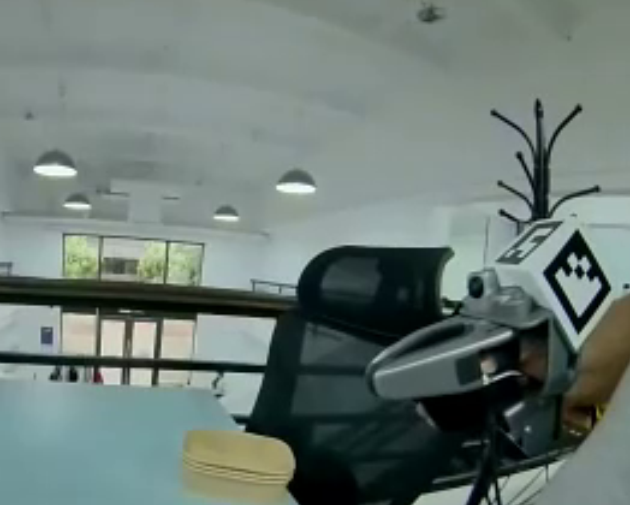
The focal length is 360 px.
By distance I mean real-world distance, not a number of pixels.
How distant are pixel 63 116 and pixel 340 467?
5601mm

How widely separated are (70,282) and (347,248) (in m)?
0.729

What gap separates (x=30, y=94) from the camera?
3751 millimetres

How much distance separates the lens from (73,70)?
3.685 m

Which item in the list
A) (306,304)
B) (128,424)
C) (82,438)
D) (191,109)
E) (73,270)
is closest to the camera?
(82,438)

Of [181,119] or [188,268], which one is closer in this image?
[181,119]

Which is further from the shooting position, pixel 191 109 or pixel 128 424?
pixel 191 109

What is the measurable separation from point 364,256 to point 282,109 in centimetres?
499.6

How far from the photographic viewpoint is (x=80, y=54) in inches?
137.34

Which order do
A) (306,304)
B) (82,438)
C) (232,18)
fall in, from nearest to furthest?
(82,438) → (306,304) → (232,18)

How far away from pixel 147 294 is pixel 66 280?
243 mm

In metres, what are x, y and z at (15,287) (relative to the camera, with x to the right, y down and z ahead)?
(-0.777, 0.054, 0.748)

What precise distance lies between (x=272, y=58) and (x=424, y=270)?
437.2cm

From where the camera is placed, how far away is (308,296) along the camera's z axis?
0.842m

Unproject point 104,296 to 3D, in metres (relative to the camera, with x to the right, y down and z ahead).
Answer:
(-0.562, 0.103, 0.881)

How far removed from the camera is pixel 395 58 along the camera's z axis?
179.67 inches

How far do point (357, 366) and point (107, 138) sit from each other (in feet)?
18.970

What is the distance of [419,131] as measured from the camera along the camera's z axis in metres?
6.021

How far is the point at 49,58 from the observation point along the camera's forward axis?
3.366 m

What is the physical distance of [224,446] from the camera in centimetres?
52.8

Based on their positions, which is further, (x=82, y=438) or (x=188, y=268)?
(x=188, y=268)

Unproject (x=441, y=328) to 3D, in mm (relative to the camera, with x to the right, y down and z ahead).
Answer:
(109, 60, 330)

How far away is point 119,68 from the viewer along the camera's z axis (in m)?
3.905
